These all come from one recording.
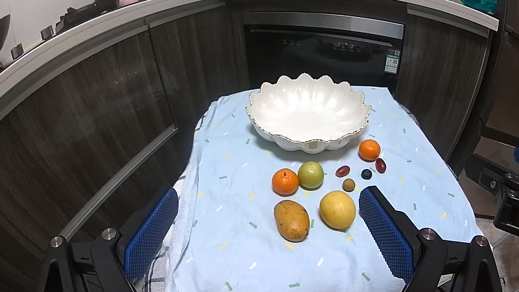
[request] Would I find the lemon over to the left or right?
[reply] right
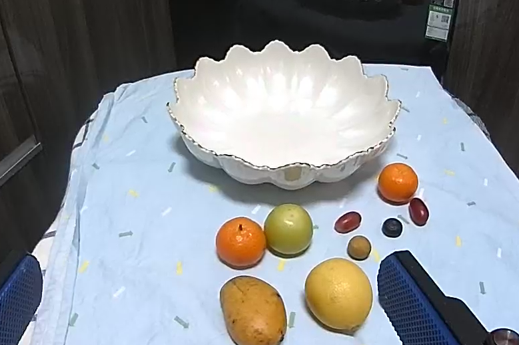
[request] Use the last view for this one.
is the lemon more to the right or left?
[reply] right
